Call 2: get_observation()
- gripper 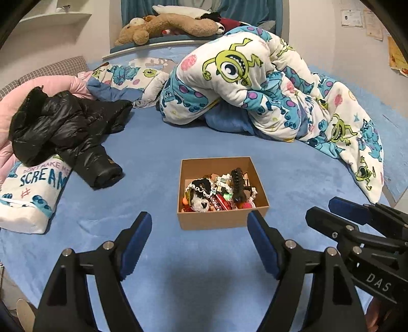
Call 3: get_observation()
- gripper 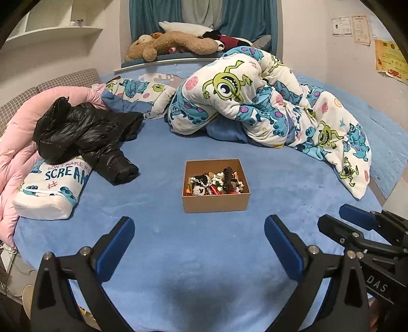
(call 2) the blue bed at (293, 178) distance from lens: 47.0 centimeters.
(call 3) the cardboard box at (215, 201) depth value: 45.2 centimeters.
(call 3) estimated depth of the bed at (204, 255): 36.6 centimeters.
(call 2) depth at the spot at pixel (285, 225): 34.9 centimeters.
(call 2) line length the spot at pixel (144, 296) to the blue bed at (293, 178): 54.7 centimeters.
